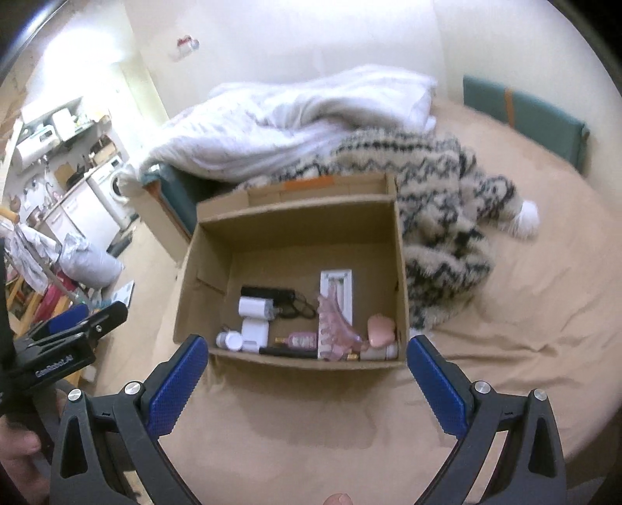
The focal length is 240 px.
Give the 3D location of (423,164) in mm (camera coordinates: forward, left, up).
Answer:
(404, -226, 209)

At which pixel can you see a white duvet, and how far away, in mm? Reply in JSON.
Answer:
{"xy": [296, 121], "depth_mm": 674}

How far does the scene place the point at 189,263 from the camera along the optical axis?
31.2 cm

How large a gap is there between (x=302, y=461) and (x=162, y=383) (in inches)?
9.53

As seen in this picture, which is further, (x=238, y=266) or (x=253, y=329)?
(x=238, y=266)

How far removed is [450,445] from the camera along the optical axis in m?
0.182

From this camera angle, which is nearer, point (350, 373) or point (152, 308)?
point (350, 373)

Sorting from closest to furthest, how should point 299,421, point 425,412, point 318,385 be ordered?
point 425,412 → point 299,421 → point 318,385

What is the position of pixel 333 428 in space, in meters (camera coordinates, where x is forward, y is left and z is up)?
(0.239, -0.029, -0.189)

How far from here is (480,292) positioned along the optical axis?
0.971ft

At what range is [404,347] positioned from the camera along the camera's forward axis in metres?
0.211

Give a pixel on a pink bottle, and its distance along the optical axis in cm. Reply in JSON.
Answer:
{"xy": [301, 340], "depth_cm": 32.1}

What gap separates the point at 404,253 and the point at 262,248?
230mm

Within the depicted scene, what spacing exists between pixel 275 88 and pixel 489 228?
130.9 cm

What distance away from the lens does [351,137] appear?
1.666ft

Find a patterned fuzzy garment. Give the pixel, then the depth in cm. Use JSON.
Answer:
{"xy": [439, 194], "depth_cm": 34.9}

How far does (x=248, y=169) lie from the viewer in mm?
604

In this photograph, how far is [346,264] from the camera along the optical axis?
0.354 m

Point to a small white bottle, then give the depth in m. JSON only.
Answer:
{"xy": [229, 340], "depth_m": 0.312}

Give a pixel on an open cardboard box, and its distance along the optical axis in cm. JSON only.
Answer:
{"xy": [288, 218], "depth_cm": 31.3}

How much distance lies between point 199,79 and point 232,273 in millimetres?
1687

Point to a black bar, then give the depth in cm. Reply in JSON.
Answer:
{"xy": [268, 292], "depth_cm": 35.5}

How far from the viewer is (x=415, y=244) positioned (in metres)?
0.334
